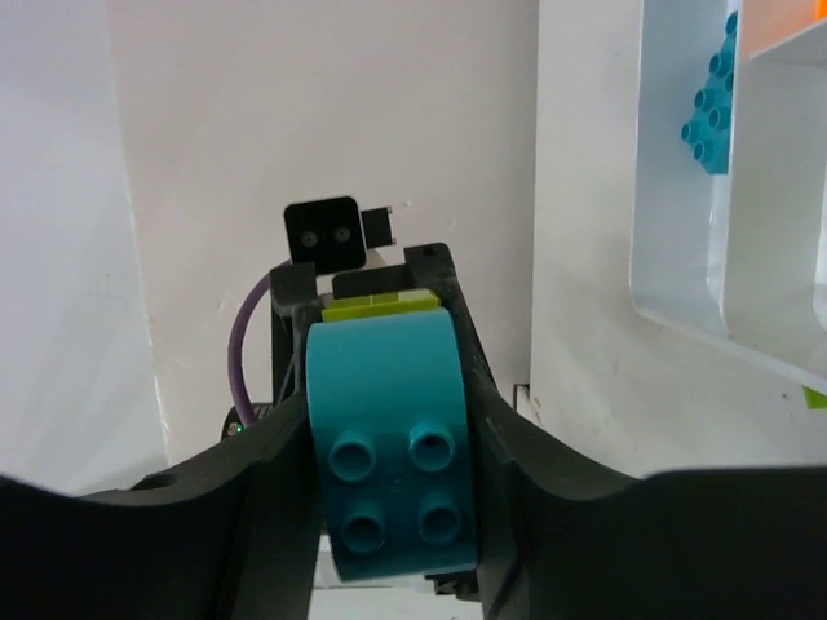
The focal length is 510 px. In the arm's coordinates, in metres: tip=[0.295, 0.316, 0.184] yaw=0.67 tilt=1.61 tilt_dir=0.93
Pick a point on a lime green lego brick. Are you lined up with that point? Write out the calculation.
Lime green lego brick: pixel (418, 300)
Going straight down, the gripper lands at: (812, 388)
Gap right in the image ≈ 0.019 m, after correcting for the viewing angle (in raw pixels, the point is left of the landing spot)
Gap up in the image ≈ -0.014 m, after correcting for the viewing angle (in raw pixels, the point is above the landing spot)
Image right, in the arm's axes = (cos(yaw), sin(yaw)) = (cos(0.67), sin(0.67)) = (0.784, 0.621)
Image up, in the arm's axes = (-sin(yaw), cos(yaw)) = (-0.621, 0.784)
Move = gap right × image right + gap up × image up = 0.019 × (0.784, 0.621) + (-0.014) × (-0.621, 0.784) = (0.024, 0.001) m
Goal = tip + move = (0.295, 0.316) + (0.024, 0.001) = (0.319, 0.317) m
Distance to move = √(0.024² + 0.001²) = 0.024 m
Lined up (within 0.02 m)? 0.024 ≥ 0.02, so no
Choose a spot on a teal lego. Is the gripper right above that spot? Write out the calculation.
Teal lego: pixel (385, 393)
Going straight down, the gripper lands at: (812, 388)
Gap right in the image ≈ -0.017 m
Gap up in the image ≈ -0.042 m
Image right, in the arm's axes = (cos(yaw), sin(yaw)) = (cos(0.67), sin(0.67)) = (0.784, 0.621)
Image up, in the arm's axes = (-sin(yaw), cos(yaw)) = (-0.621, 0.784)
Move = gap right × image right + gap up × image up = -0.017 × (0.784, 0.621) + (-0.042) × (-0.621, 0.784) = (0.013, -0.043) m
Goal = tip + move = (0.295, 0.316) + (0.013, -0.043) = (0.308, 0.273) m
Distance to move = √(0.013² + (-0.043)²) = 0.045 m
Lined up (within 0.02 m)? 0.045 ≥ 0.02, so no
